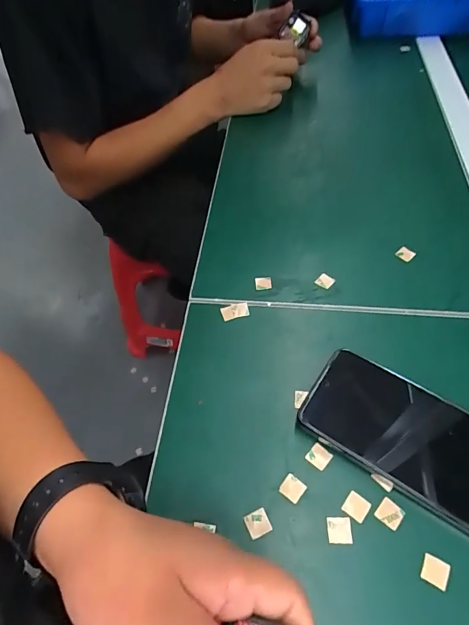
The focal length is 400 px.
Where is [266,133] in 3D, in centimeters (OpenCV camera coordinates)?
(4.1, -23.0, 51.3)

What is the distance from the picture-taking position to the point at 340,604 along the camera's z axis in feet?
0.805

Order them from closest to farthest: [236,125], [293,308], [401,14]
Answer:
[293,308] < [236,125] < [401,14]

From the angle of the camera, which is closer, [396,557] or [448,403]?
[396,557]

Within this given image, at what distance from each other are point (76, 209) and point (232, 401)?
2.401 meters

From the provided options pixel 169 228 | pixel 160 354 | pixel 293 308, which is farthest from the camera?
pixel 160 354

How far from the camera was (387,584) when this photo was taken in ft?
0.818

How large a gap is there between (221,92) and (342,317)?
15.16 inches

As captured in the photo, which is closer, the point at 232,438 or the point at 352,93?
the point at 232,438

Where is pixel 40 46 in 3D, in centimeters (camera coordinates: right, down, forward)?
(-22.3, -30.4, 45.7)

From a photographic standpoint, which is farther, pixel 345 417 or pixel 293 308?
pixel 293 308

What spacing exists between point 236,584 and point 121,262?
827mm

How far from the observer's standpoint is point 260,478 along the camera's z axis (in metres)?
0.290

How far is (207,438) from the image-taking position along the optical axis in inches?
12.20

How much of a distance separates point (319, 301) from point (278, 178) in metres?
0.177

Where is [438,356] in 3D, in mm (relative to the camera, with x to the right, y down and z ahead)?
(174, 37, 341)

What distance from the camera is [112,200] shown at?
0.614 meters

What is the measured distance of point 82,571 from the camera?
18.8 centimetres

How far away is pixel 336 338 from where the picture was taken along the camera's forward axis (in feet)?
1.167

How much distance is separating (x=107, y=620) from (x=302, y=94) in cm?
68.4

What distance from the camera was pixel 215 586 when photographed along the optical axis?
19.2 cm

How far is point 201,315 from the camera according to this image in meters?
0.381

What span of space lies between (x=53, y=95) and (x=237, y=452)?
497 mm
